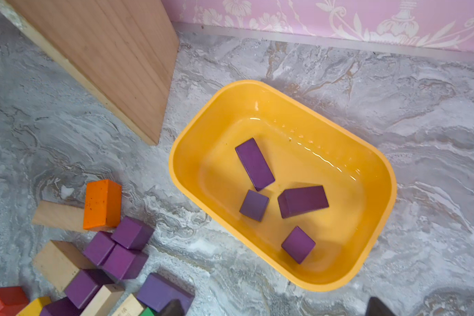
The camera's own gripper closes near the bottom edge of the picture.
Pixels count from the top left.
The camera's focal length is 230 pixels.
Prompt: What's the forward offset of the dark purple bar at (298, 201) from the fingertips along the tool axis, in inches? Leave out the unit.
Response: 7

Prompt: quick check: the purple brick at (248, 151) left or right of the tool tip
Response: left

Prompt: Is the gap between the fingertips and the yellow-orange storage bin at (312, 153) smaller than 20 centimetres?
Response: nope

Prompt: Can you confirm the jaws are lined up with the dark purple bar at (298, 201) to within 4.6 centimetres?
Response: nope

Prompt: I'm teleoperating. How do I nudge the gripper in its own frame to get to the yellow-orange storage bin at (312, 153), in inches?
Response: 2 to the right / 1 down / 10 forward

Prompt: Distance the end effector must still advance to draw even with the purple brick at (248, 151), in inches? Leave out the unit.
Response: 9

